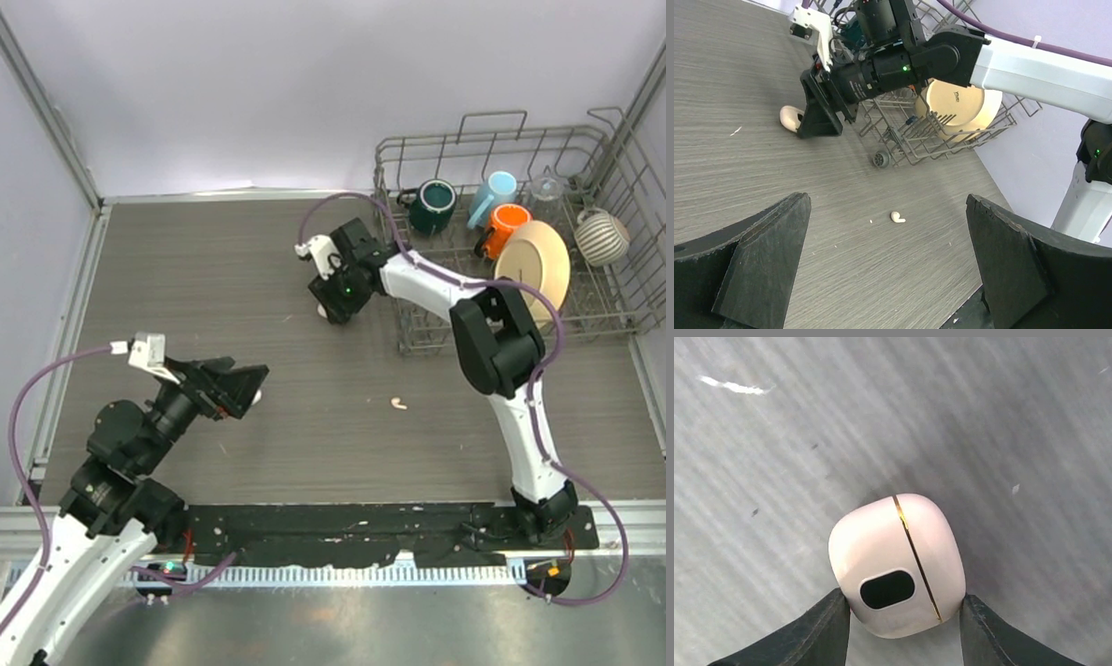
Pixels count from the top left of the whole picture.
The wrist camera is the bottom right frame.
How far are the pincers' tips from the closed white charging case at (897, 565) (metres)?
0.029 m
